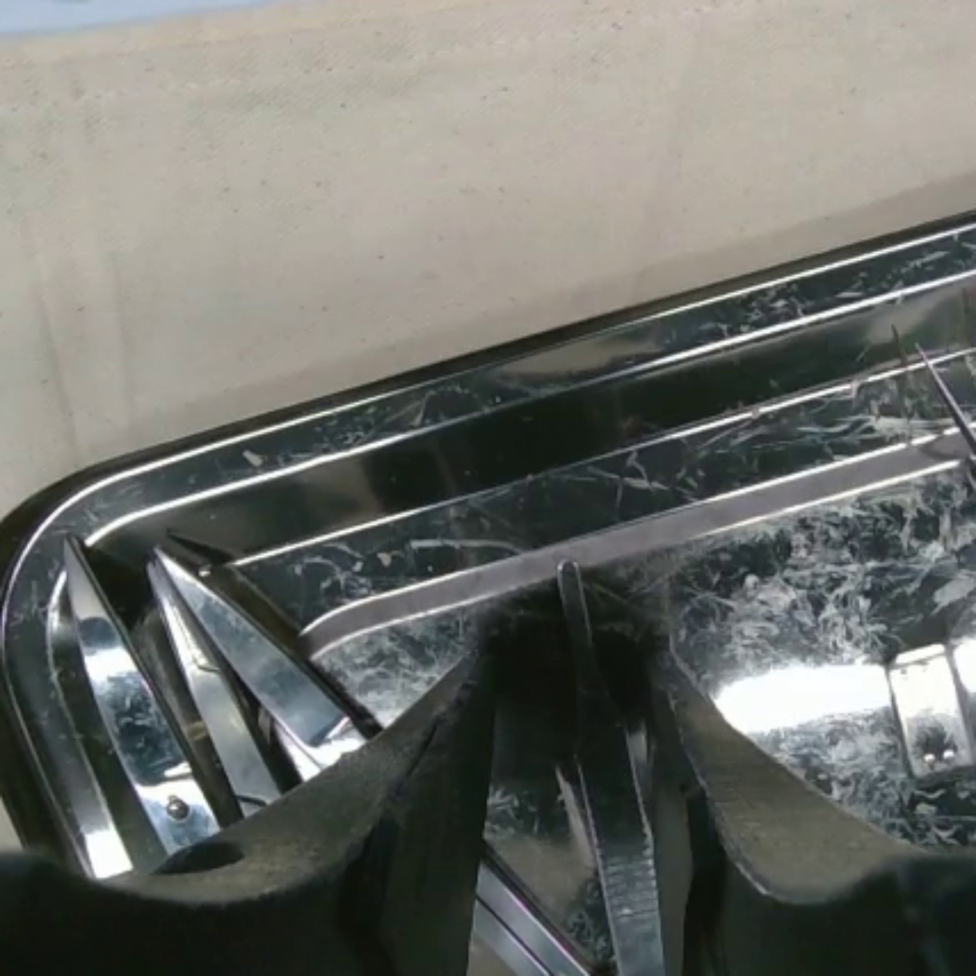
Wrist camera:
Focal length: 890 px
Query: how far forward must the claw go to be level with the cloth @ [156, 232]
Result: 0.048 meters.
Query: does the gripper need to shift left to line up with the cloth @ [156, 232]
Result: Yes.
